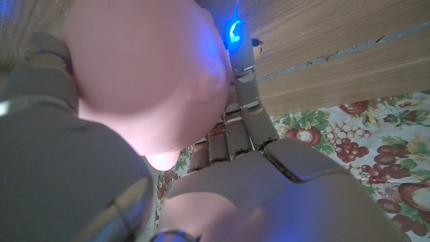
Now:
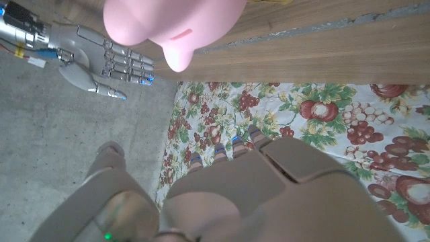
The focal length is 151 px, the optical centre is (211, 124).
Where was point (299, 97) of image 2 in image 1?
[282, 128]
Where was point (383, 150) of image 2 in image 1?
[374, 162]
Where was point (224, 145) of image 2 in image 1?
hidden
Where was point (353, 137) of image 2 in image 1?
[343, 155]
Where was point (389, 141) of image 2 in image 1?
[375, 152]
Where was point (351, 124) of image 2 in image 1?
[336, 143]
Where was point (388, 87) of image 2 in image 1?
[353, 105]
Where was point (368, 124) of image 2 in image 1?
[351, 141]
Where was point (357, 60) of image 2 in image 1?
[322, 90]
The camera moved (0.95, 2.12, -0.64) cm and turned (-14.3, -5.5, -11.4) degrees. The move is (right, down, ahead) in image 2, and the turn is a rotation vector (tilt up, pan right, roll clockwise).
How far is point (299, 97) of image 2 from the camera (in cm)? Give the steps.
In image 1: (282, 128)
Lens distortion: small
With the camera's turn undone = (282, 128) rotated by (14.3, 5.5, 11.4) degrees = (303, 106)
Shift in y = 106 − 97 = 9 px, too small to triangulate
Depth ≈ 49.1 cm
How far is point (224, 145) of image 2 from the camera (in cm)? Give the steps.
In image 1: hidden, so can't triangulate
Depth ≈ 66.2 cm
